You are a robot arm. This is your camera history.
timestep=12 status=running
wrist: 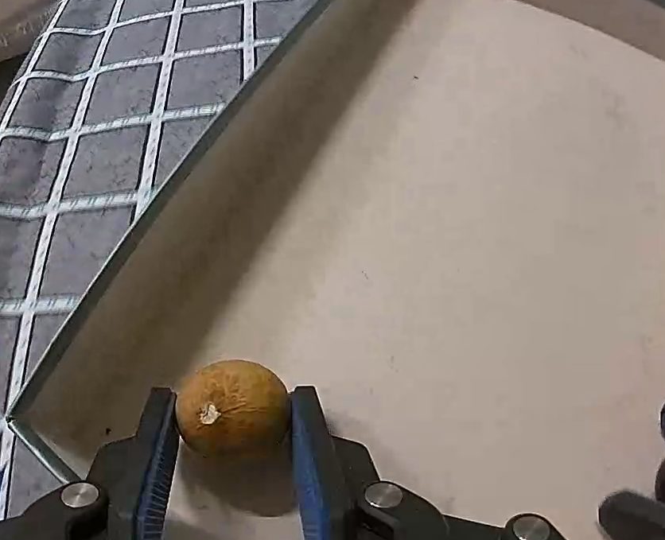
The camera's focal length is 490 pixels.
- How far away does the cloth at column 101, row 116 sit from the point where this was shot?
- 19.3 cm
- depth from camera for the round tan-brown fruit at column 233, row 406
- 10.4 cm
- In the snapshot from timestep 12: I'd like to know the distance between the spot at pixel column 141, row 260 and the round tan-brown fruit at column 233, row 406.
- 5.5 cm
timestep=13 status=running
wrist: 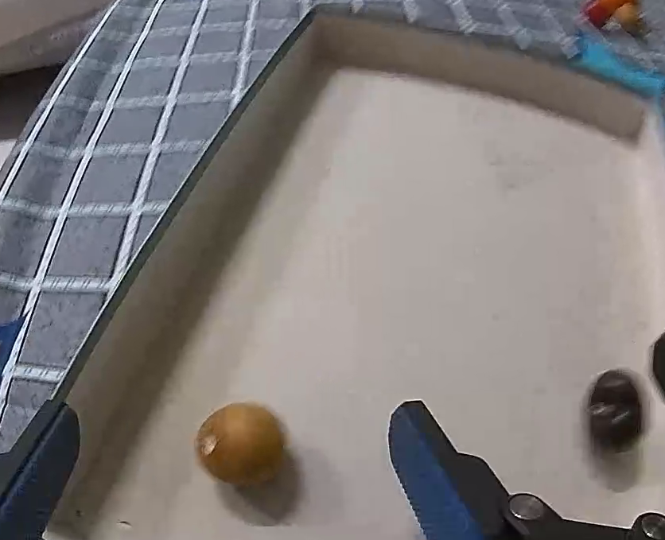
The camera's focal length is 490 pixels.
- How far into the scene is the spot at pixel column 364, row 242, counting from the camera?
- 20.2 cm
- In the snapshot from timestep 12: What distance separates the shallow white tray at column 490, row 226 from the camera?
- 15.6 cm
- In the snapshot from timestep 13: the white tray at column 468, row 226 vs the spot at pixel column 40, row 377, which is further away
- the white tray at column 468, row 226
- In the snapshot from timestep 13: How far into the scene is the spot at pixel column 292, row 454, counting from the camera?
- 15.3 cm
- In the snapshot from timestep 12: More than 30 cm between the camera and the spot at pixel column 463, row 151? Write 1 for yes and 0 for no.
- 0
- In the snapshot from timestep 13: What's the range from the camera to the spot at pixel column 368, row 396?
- 16.5 cm
